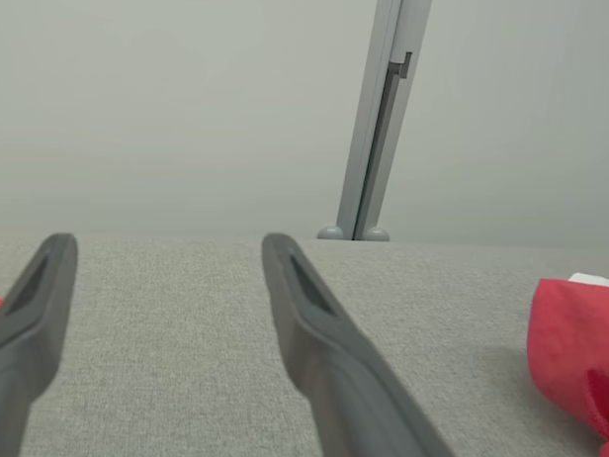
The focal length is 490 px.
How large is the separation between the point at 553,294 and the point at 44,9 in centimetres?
62.3

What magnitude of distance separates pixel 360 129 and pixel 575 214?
1.230 ft

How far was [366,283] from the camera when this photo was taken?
0.401 m

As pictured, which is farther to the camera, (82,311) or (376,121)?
(376,121)

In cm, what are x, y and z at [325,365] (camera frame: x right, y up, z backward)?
(0.3, -2.1, -7.8)

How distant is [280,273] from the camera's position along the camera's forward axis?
0.097 metres

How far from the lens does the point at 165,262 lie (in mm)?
388

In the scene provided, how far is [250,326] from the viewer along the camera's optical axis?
0.324 meters

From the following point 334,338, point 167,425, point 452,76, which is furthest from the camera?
point 452,76

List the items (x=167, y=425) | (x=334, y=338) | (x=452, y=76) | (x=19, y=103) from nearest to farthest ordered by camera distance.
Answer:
(x=334, y=338), (x=167, y=425), (x=19, y=103), (x=452, y=76)

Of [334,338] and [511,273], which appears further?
[511,273]

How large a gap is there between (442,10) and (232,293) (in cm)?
50.9

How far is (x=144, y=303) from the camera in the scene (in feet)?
1.075

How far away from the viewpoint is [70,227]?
0.699 meters

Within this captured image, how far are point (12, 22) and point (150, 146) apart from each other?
0.250 meters

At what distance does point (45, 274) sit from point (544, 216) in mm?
866

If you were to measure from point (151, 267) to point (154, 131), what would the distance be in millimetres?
344

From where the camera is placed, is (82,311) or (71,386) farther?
(82,311)

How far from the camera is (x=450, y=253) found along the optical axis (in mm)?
483

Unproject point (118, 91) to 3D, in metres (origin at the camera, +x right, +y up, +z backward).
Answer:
(-0.255, 0.191, -0.627)

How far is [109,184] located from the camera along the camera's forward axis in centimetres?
68.5

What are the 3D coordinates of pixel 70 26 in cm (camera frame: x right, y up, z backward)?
(-30.3, 26.9, -57.7)

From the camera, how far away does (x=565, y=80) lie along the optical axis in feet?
2.449
